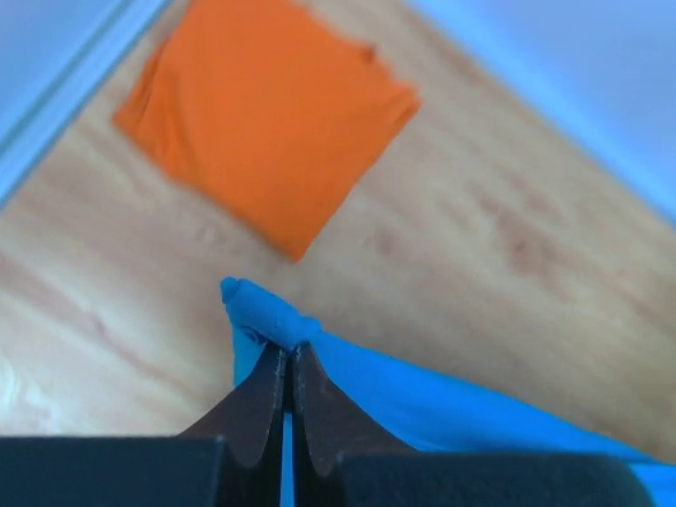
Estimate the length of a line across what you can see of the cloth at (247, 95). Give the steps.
Actual size ≈ 19.6 cm
Edge pixels: (169, 41), (361, 173)
Size in the image = √((361 − 169)² + (173 − 41)²) = 233 px
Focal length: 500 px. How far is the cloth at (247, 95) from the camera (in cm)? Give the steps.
Distance from the camera = focal length × actual size / size in the image = 500 × 19.6 / 233 = 42.1 cm
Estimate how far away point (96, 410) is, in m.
0.393
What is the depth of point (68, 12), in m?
0.413
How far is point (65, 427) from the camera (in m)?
0.385
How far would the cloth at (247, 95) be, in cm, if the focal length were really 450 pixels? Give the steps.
Distance from the camera = focal length × actual size / size in the image = 450 × 19.6 / 233 = 37.9 cm
